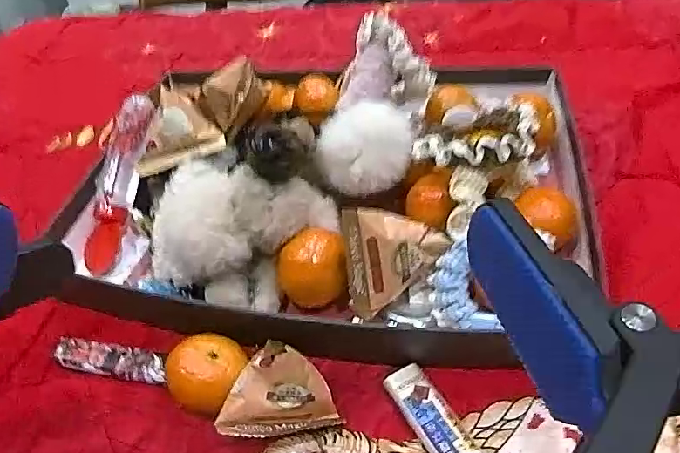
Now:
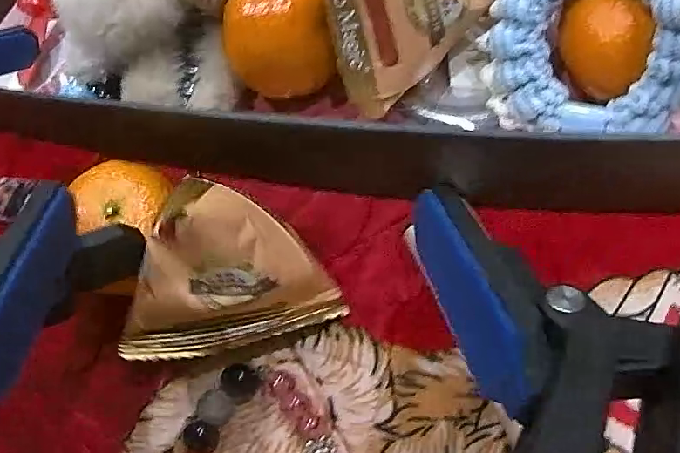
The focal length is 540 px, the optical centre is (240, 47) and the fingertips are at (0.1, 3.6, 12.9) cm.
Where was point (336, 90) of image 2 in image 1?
[342, 302]
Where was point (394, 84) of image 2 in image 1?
[379, 302]
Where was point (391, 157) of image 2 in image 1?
[375, 341]
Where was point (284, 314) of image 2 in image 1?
[314, 420]
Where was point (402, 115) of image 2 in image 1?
[381, 318]
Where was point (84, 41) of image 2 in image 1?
[182, 263]
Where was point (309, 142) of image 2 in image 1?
[327, 332]
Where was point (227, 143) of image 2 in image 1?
[276, 331]
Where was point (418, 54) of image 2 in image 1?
[394, 287]
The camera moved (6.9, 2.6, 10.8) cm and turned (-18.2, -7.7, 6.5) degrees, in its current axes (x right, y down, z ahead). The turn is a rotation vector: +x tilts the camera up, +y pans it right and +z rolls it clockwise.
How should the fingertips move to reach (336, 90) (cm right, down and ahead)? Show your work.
Match in image 1: (342, 302)
Lens distortion: too large to triangulate
Depth by eye: about 16.8 cm
Right of the camera = (x - centre x) * depth / focal length = (336 - 240) * 16.8 / 540 = 3.0 cm
Down from the camera = (y - centre y) * depth / focal length = (90 - 47) * 16.8 / 540 = 1.3 cm
Offset = (right, down, depth) - fingertips = (3.0, 1.3, 16.8) - (0.1, 3.6, 12.9) = (2.9, -2.3, 3.9) cm
Would the fingertips close on that exact spot? no
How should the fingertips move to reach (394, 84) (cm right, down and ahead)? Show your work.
Match in image 1: (379, 302)
Lens distortion: too large to triangulate
Depth by eye: about 14.4 cm
Right of the camera = (x - centre x) * depth / focal length = (394 - 240) * 14.4 / 540 = 4.1 cm
Down from the camera = (y - centre y) * depth / focal length = (84 - 47) * 14.4 / 540 = 1.0 cm
Offset = (right, down, depth) - fingertips = (4.1, 1.0, 14.4) - (0.1, 3.6, 12.9) = (4.0, -2.6, 1.5) cm
Would the fingertips close on that exact spot? no
